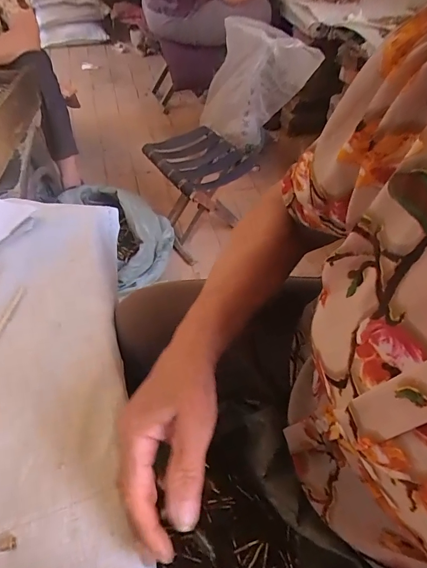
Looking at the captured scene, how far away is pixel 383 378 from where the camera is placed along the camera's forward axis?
0.23 metres

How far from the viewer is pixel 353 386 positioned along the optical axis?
0.25 metres

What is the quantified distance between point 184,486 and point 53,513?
0.14 metres

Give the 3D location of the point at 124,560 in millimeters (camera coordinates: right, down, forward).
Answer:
(-68, 211, 291)

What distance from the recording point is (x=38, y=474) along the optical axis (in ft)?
1.10

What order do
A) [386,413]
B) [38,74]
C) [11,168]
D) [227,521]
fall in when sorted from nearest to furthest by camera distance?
[386,413] < [227,521] < [11,168] < [38,74]

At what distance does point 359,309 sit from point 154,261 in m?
1.01

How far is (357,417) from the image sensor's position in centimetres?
24.4

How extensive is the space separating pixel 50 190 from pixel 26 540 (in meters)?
1.20

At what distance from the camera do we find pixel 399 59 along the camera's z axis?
0.24 meters

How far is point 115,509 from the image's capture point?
0.31 metres

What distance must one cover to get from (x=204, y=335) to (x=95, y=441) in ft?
0.47

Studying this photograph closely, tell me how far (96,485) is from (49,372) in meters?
0.13

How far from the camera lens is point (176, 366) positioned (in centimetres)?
29.6

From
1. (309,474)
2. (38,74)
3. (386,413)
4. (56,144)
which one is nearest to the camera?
(386,413)

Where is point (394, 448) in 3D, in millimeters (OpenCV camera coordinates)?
(105, 96, 222)

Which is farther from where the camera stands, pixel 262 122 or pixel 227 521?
pixel 262 122

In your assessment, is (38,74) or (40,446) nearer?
(40,446)

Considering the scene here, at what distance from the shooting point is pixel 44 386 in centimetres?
38.2

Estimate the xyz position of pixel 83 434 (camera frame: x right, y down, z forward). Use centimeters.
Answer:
(-11.9, 13.8, 35.0)

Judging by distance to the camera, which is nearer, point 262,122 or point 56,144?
point 56,144

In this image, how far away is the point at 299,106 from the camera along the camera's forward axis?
165.2 cm

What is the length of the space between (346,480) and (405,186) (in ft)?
0.88
